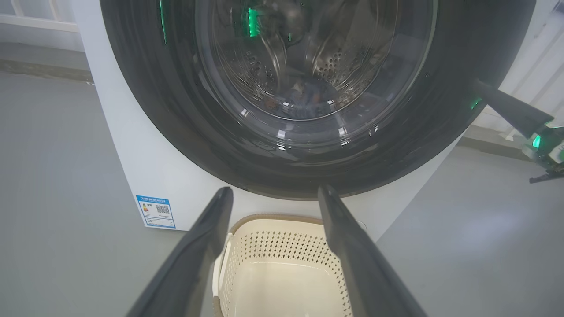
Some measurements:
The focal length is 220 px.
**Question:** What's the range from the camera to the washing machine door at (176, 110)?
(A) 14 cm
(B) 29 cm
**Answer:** (B)

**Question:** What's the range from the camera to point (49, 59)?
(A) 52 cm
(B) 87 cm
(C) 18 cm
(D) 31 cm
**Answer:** (B)

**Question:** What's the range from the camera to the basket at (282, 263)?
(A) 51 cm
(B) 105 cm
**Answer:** (A)

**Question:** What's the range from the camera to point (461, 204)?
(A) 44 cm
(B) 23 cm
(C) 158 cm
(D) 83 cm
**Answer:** (D)

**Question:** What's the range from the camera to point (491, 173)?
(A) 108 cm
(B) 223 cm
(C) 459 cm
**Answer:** (A)

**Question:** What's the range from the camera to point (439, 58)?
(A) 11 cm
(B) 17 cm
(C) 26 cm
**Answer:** (C)

